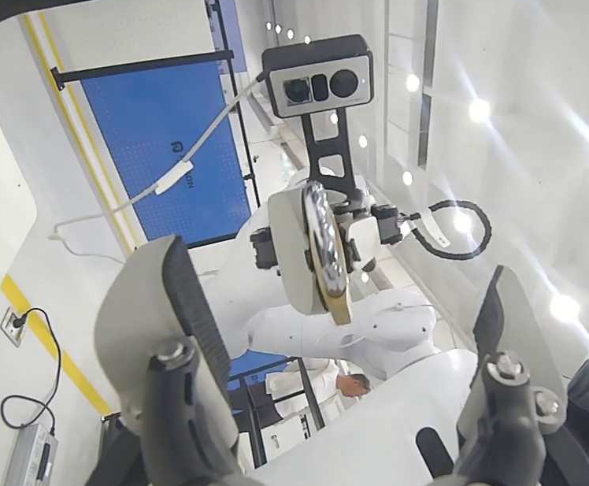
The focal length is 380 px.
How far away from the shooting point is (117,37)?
2.378 meters

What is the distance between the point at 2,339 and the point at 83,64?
1673mm

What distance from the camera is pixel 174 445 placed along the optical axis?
7.6 cm

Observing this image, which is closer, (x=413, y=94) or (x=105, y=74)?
(x=105, y=74)

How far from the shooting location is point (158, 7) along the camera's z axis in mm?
2340

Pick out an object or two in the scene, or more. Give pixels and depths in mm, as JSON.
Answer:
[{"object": "padlock", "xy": [326, 261], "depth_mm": 173}]

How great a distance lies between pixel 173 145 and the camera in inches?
105.35

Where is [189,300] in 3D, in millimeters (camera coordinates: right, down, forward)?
(-29, 16, 108)

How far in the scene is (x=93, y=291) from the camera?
7.661 feet

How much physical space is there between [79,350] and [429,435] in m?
2.058

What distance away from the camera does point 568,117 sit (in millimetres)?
2850

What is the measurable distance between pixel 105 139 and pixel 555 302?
4.051 m

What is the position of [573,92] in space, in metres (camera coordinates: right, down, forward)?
(2.232, -1.231, 2.756)

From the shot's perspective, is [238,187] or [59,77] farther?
[238,187]

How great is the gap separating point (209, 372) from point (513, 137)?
161.56 inches

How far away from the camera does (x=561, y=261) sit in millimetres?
3350

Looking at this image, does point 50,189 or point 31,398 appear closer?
point 31,398

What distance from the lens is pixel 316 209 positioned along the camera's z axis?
176mm
